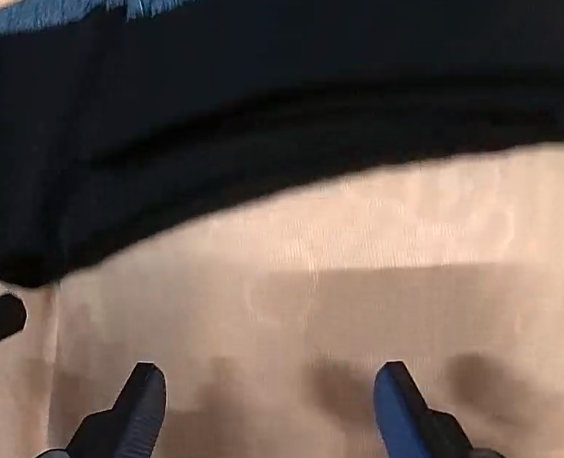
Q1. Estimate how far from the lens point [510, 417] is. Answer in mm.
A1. around 146 mm

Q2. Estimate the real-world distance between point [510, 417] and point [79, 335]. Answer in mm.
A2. around 196 mm

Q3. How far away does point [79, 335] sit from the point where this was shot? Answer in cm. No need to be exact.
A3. around 20 cm

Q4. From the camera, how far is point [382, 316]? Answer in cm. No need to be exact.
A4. around 17 cm

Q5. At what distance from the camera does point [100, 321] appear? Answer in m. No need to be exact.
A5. around 0.20 m

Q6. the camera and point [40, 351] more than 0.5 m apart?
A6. no

